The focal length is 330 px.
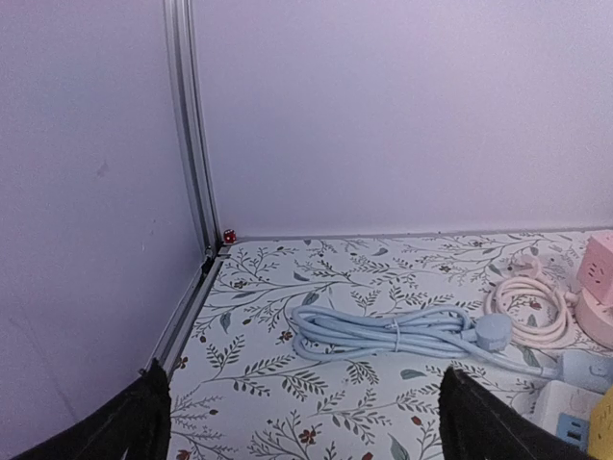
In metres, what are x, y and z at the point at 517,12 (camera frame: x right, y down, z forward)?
(0.310, -0.318, 0.338)

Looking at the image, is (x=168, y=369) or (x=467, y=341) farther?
(x=168, y=369)

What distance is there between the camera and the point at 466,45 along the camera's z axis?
37.4 cm

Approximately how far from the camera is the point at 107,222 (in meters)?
0.280

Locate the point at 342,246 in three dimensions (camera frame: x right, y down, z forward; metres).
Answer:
(0.050, 0.024, 0.461)

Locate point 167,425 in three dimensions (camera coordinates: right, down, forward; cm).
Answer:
(-4.5, 6.4, 8.8)

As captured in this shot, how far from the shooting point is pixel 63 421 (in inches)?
7.34

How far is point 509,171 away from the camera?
453 millimetres

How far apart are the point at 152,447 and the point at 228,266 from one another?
36.2cm

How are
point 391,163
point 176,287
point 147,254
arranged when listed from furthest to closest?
point 391,163 → point 176,287 → point 147,254

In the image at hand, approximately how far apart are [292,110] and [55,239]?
33.8 centimetres

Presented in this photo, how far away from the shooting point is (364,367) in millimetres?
274

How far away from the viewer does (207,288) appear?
0.402m

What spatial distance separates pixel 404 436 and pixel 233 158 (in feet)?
1.365

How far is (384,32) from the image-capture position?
37.8 centimetres

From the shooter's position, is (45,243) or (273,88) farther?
(273,88)

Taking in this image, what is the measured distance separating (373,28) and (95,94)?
34.7 centimetres

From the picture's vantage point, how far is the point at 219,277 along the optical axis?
41.0 cm

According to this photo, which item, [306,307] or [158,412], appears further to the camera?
[306,307]

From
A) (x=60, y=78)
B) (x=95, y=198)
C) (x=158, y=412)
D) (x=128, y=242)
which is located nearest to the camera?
(x=158, y=412)

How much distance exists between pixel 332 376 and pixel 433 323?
4.54 inches

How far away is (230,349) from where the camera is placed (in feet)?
0.987

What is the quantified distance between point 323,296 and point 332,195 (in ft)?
0.586
